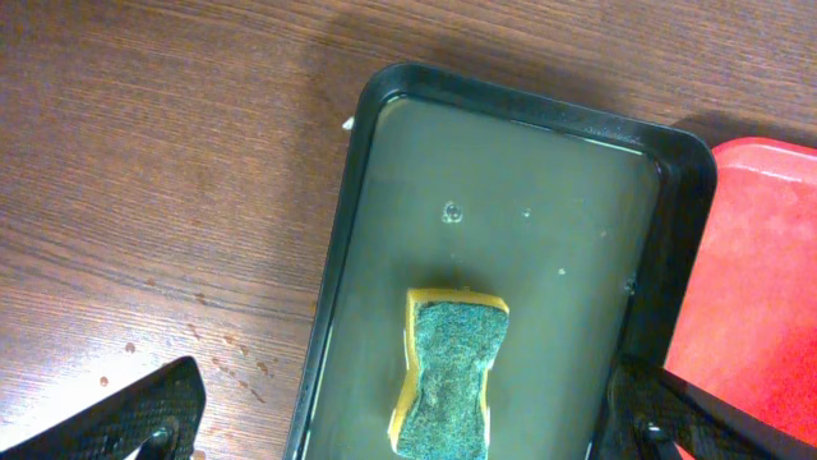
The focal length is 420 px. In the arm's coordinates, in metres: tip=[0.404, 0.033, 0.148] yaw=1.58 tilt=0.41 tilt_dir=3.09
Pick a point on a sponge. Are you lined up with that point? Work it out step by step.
Sponge: at (455, 318)
Where the gripper would land: (400, 274)
Error right in the image ≈ 0.030 m
Error up in the image ≈ -0.020 m
Image right, in the arm's axes = (cos(yaw), sin(yaw)) = (cos(1.58), sin(1.58)) = (-0.009, 1.000)
Image up, in the arm's axes = (-sin(yaw), cos(yaw)) = (-1.000, -0.009)
Move = error right * image right + error up * image up = 0.030 * (-0.009, 1.000) + (-0.020) * (-1.000, -0.009) = (0.020, 0.030) m
Goal = tip + move = (0.404, 0.033) + (0.020, 0.030) = (0.424, 0.063) m
Distance to move = sqrt(0.020^2 + 0.030^2) = 0.036 m
Lined up (within 0.02 m)? 0.036 >= 0.02, so no
